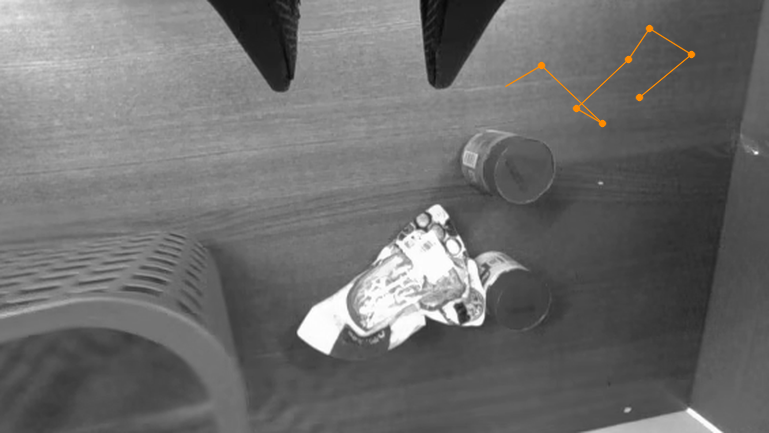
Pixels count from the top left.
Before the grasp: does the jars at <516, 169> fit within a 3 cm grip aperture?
Nope.
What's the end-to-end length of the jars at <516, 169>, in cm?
9.9 cm.
